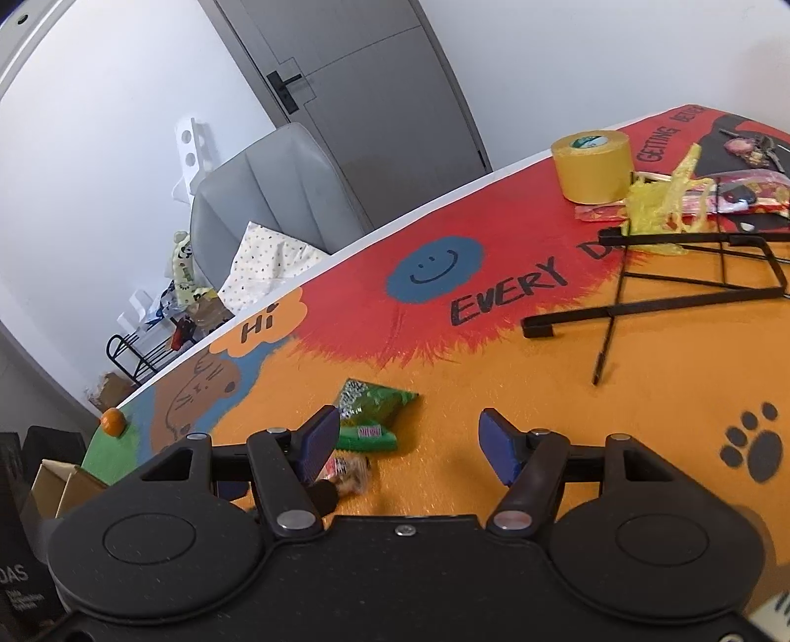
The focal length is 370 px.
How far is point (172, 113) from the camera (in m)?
1.301
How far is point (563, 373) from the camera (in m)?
0.204
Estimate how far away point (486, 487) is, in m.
0.177
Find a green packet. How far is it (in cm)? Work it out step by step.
Location: (369, 409)
Edges: (364, 451), (379, 385)
Span in pixels = sqrt((379 - 364)^2 + (451 - 385)^2) = 68 px
True span: about 4.1 cm
Distance from the camera = focal length * true span / span in pixels = 370 * 4.1 / 68 = 22.3 cm
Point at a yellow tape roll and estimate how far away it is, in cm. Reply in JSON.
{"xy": [593, 163], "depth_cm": 27.2}
